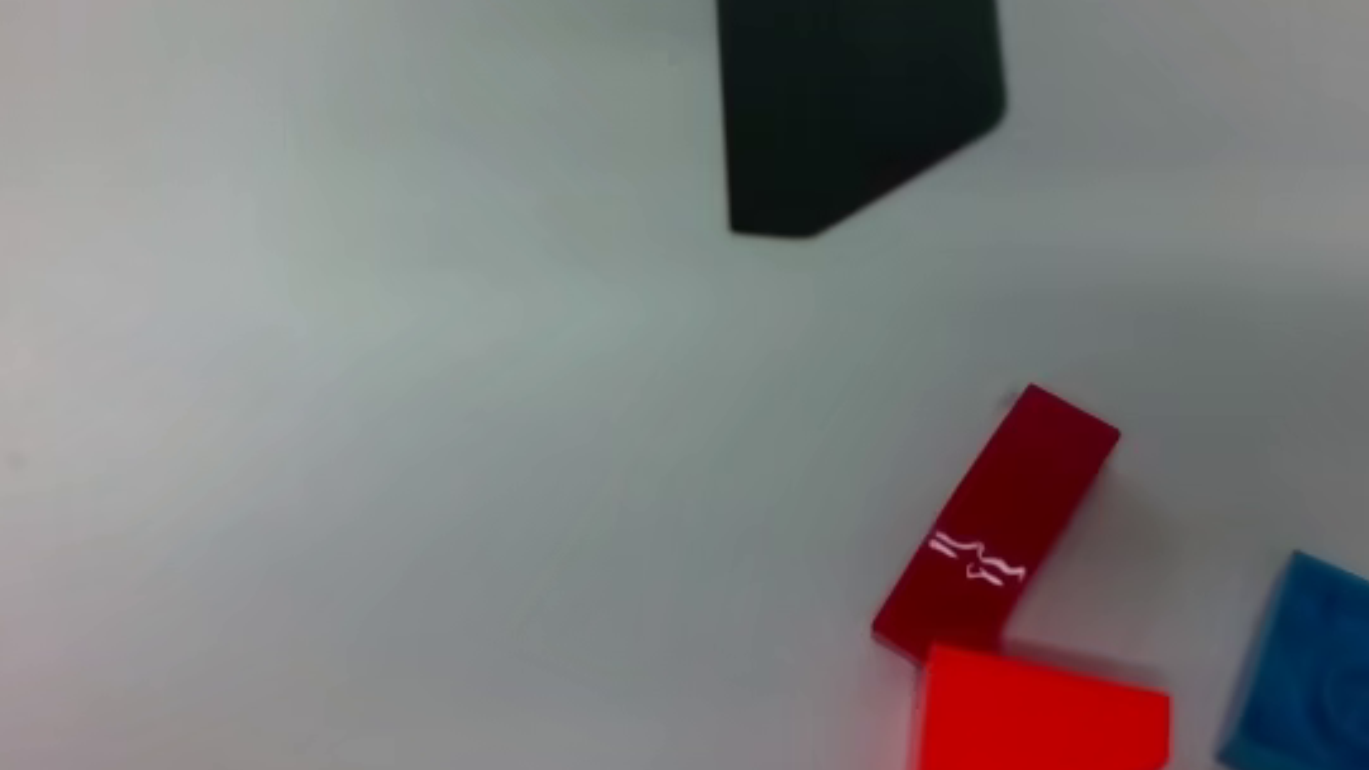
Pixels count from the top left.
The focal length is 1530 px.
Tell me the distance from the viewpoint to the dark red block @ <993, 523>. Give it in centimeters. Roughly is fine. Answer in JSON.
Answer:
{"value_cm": 22}
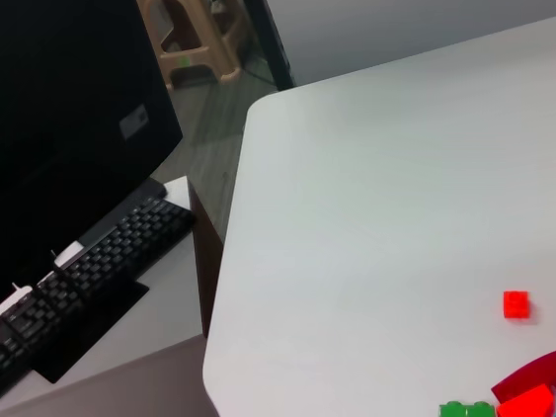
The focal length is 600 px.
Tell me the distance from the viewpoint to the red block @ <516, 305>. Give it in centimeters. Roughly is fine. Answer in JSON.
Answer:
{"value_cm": 39}
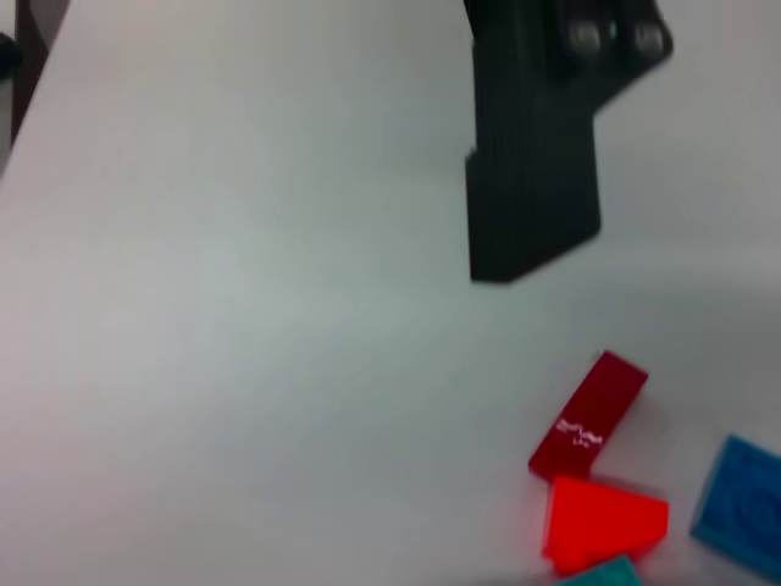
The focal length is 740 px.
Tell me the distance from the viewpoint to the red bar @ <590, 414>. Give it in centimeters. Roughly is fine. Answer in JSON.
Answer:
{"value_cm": 22}
